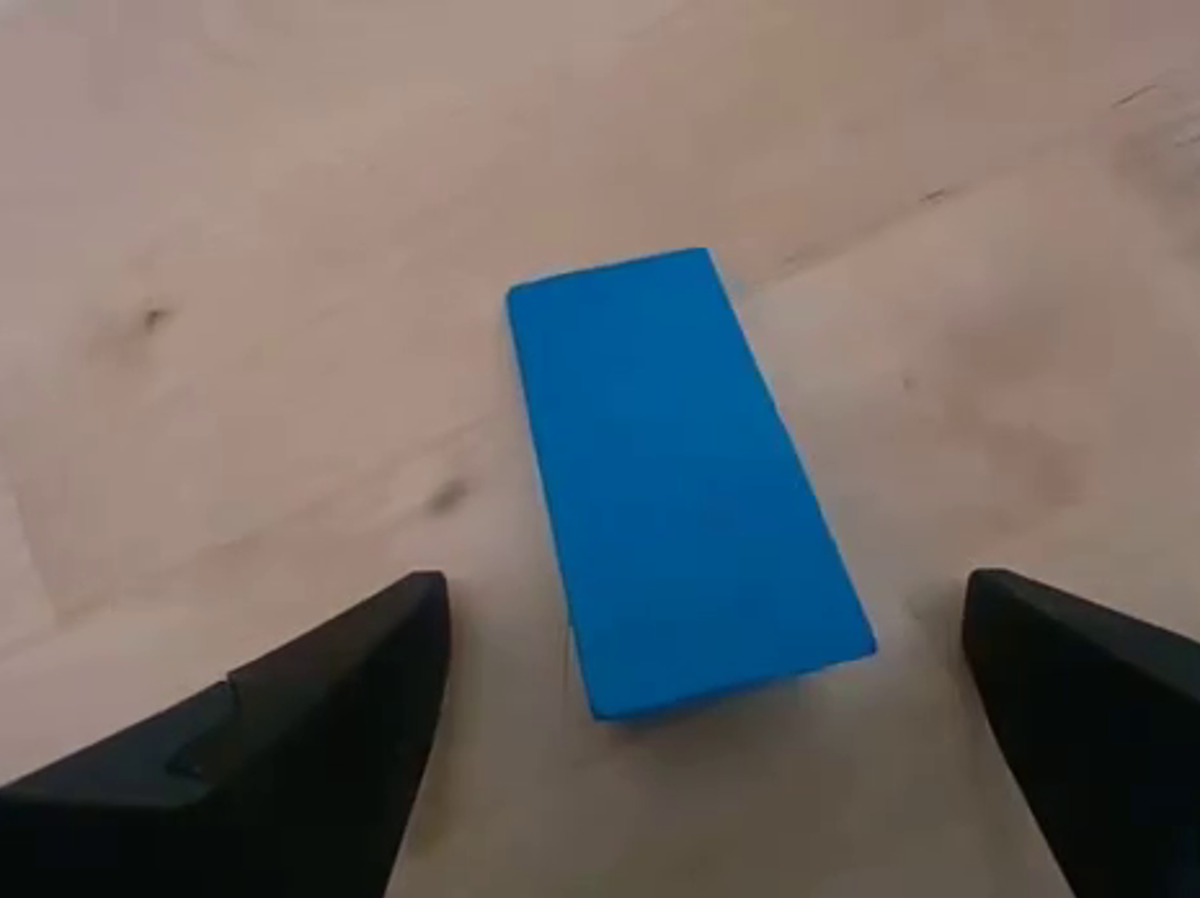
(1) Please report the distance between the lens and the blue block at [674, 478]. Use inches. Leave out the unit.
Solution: 3.8
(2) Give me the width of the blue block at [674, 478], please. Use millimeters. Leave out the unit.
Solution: 29
